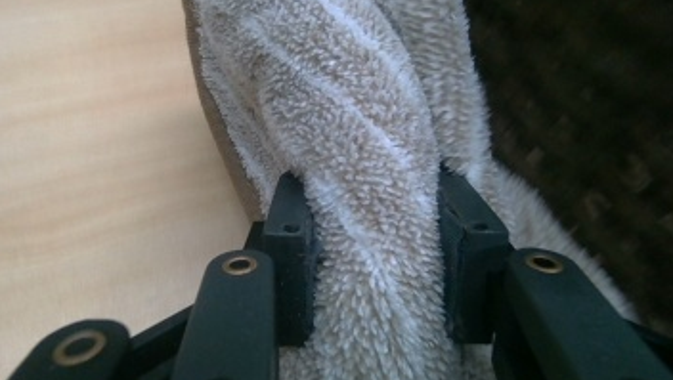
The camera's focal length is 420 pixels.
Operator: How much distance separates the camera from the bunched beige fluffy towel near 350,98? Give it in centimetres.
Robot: 8.3
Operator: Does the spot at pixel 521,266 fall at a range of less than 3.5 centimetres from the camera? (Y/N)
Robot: N
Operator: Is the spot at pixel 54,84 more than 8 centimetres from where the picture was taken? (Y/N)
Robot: Y
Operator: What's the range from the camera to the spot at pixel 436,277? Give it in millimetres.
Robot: 80
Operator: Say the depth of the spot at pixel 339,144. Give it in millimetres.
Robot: 81
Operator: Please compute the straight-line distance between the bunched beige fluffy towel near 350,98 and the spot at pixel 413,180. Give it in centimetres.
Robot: 2.1
